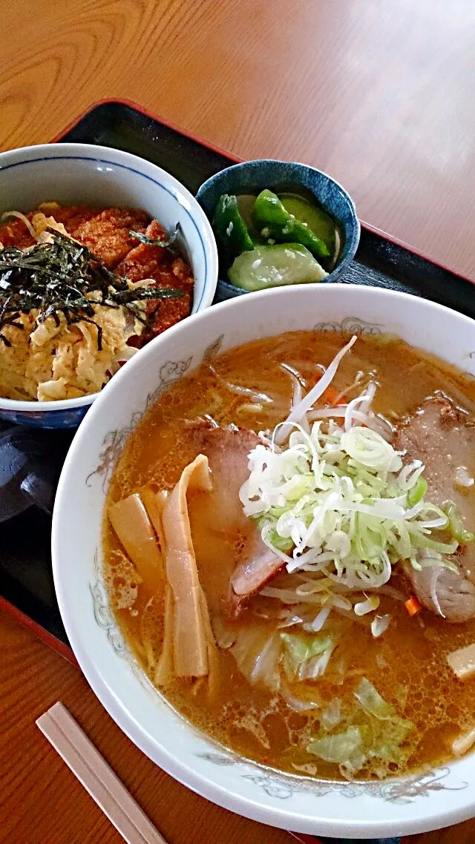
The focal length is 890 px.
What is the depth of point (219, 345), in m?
0.39
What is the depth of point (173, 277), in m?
0.46
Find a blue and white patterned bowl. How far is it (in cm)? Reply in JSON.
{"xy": [287, 182], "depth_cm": 47.7}
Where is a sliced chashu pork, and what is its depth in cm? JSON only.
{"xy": [231, 517], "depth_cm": 37.5}
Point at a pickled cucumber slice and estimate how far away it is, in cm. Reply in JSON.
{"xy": [274, 267], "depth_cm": 44.8}
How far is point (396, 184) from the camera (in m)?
0.53
